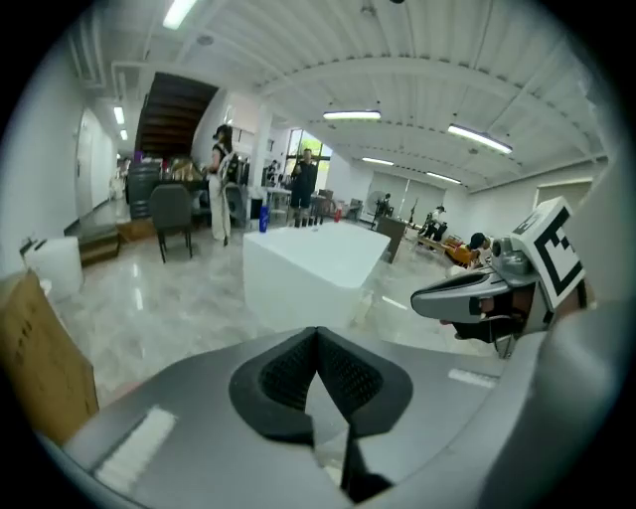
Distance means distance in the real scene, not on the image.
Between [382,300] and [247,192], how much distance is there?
9.025 ft

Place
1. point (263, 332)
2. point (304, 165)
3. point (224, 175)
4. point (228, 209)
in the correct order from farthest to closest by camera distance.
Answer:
point (304, 165) → point (228, 209) → point (224, 175) → point (263, 332)

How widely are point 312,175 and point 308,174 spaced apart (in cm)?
9.3

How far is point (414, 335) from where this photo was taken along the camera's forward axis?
43.32 inches

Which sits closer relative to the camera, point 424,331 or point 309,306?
point 309,306

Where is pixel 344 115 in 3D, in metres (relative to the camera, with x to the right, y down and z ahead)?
(0.515, -2.722, 2.313)

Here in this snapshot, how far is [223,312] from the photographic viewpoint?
957 millimetres

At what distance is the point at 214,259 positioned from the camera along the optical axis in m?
1.544

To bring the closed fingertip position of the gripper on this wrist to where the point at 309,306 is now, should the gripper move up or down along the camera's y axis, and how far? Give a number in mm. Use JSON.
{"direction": "down", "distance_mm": 207}

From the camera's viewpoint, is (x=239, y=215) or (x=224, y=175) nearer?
(x=224, y=175)

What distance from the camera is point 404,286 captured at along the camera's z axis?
1902mm

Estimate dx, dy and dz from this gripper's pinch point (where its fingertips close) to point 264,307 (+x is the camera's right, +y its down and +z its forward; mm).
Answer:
(-364, 307, 829)

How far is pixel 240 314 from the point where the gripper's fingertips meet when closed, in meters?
1.122

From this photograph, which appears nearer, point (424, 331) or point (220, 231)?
point (424, 331)

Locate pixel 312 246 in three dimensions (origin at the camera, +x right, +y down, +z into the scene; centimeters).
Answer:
(-3.5, -4.9, 93.8)

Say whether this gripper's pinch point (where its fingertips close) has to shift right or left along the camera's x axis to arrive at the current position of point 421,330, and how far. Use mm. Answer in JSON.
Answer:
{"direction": "right", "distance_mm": 968}

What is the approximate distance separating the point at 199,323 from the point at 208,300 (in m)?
0.237

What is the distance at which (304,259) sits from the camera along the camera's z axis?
73.8cm

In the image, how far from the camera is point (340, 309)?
0.633m

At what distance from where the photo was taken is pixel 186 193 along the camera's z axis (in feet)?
3.601

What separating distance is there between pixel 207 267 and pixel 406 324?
208.2 centimetres

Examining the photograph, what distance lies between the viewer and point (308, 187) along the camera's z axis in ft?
9.291

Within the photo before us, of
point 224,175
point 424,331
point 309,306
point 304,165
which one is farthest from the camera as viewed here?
point 304,165

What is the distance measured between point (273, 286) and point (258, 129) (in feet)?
11.510

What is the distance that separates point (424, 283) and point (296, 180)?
116.37 inches

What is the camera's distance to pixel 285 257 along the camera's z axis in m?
0.719

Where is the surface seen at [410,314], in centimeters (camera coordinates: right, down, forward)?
(96.9, 63.7, 136.2)
